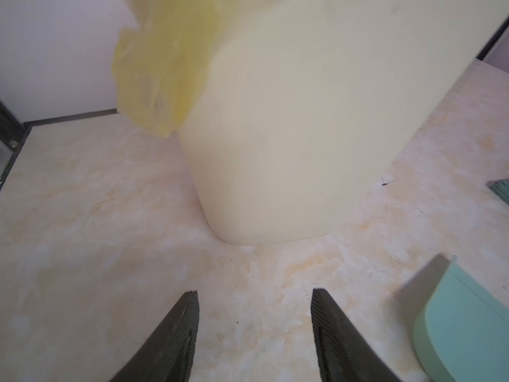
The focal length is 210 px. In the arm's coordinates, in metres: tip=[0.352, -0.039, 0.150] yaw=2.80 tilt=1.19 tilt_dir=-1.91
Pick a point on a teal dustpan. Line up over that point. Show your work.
Teal dustpan: at (473, 343)
Spot straight below the gripper: (250, 348)
Offset right in the image ≈ 0.215 m
Offset up in the image ≈ 0.002 m
Image right, in the arm's axes = (cos(yaw), sin(yaw)) = (cos(2.80), sin(2.80)) = (-0.942, 0.335)
Image up, in the arm's axes = (-sin(yaw), cos(yaw)) = (-0.335, -0.942)
Move = offset right · image right + offset up · image up = 0.215 · (-0.942, 0.335) + 0.002 · (-0.335, -0.942) = (-0.203, 0.070) m
Target = tip + move = (0.352, -0.039) + (-0.203, 0.070) = (0.149, 0.031) m
Length of the move = √((-0.203)² + 0.070²) = 0.215 m
Already lined up (within 0.02 m)? 0.215 ≥ 0.02, so no
